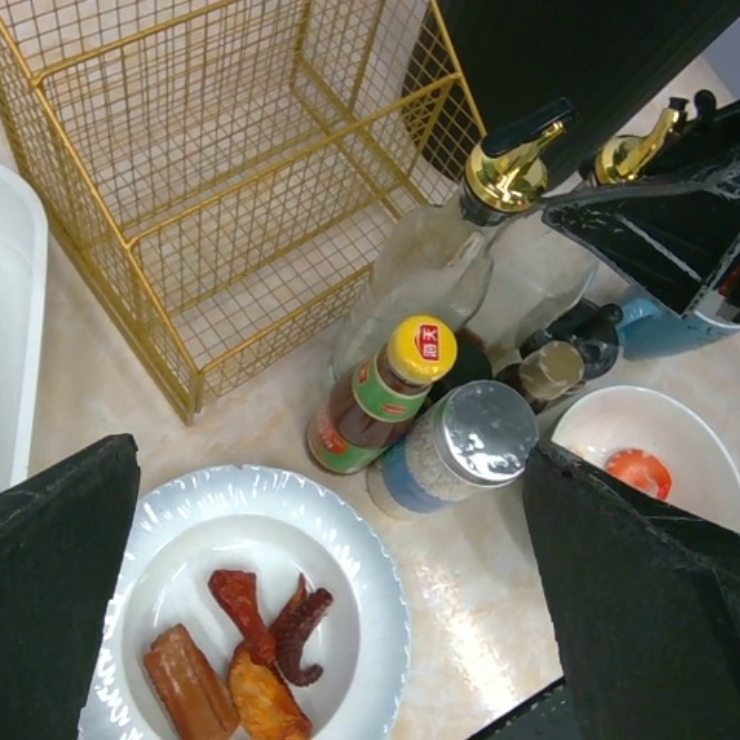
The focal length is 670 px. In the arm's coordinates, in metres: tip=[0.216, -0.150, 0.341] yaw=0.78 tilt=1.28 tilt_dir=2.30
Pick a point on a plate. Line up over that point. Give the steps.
Plate: pixel (247, 517)
Going straight down, the gripper lands at: (232, 582)
Error right in the image ≈ 0.008 m
Error up in the image ≈ 0.040 m
Image right, in the arm's axes = (cos(yaw), sin(yaw)) = (cos(0.78), sin(0.78)) = (0.711, 0.703)
Image up, in the arm's axes = (-sin(yaw), cos(yaw)) = (-0.703, 0.711)
Move = error right * image right + error up * image up = 0.008 * (0.711, 0.703) + 0.040 * (-0.703, 0.711) = (-0.022, 0.034) m
Target = tip + move = (0.216, -0.150) + (-0.022, 0.034) = (0.194, -0.116) m
Length of the move = sqrt((-0.022)^2 + 0.034^2) = 0.040 m
Already lined up (within 0.02 m)? 0.040 >= 0.02, so no
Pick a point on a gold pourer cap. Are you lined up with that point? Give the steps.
Gold pourer cap: pixel (506, 168)
Going straight down, the gripper lands at: (232, 582)
Error right in the image ≈ 0.087 m
Error up in the image ≈ 0.142 m
Image right, in the arm's axes = (cos(yaw), sin(yaw)) = (cos(0.78), sin(0.78)) = (0.711, 0.703)
Image up, in the arm's axes = (-sin(yaw), cos(yaw)) = (-0.703, 0.711)
Move = error right * image right + error up * image up = 0.087 * (0.711, 0.703) + 0.142 * (-0.703, 0.711) = (-0.038, 0.162) m
Target = tip + move = (0.216, -0.150) + (-0.038, 0.162) = (0.178, 0.012) m
Length of the move = sqrt((-0.038)^2 + 0.162^2) = 0.166 m
Lined up (within 0.02 m)? 0.166 >= 0.02, so no
